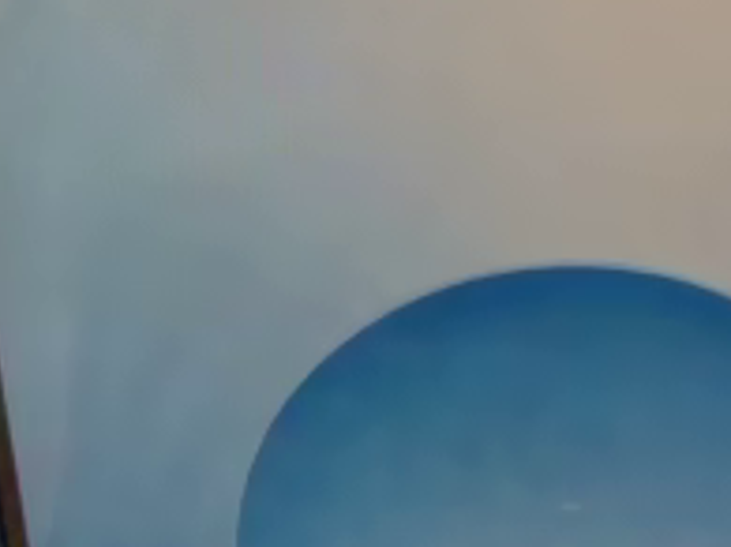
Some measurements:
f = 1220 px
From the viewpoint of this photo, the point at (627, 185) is 6.9 centimeters away.
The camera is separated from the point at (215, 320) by 7.6 centimeters.
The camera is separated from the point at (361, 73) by 7.0 centimeters.
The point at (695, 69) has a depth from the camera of 6.7 centimeters.
